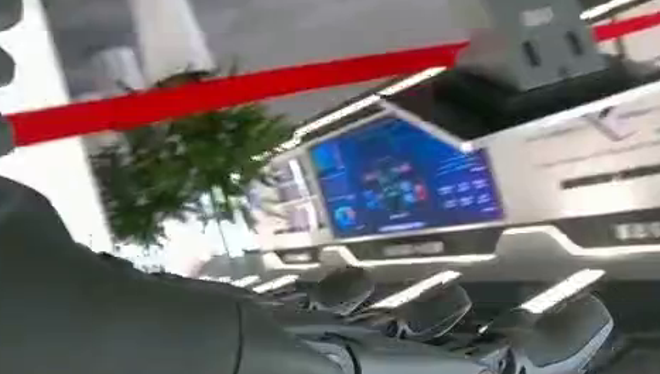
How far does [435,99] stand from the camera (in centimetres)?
104.4

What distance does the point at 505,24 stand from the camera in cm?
99.4

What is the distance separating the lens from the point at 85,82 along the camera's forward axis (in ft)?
12.009

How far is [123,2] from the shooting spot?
9.430 feet

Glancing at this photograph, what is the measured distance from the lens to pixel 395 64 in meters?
1.242

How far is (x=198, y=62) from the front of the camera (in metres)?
2.709
